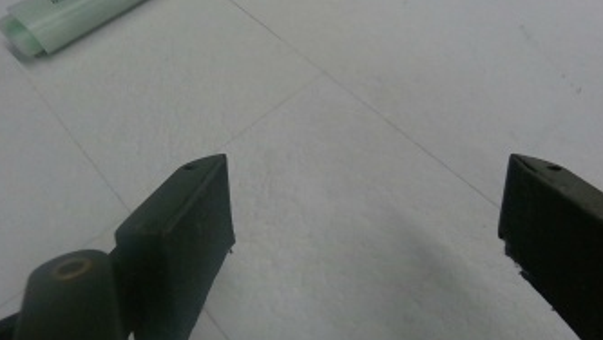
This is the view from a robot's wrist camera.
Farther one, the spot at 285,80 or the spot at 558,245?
the spot at 285,80

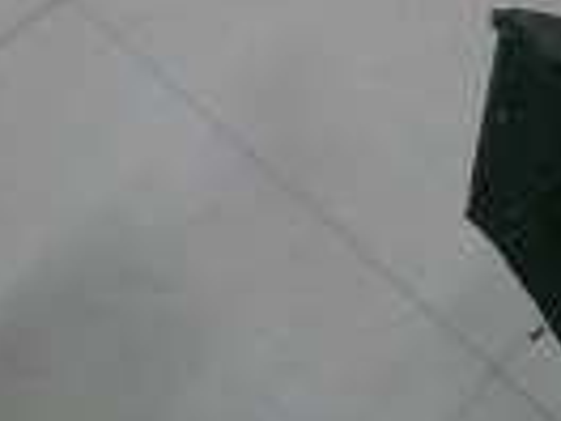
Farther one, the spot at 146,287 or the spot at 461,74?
the spot at 461,74

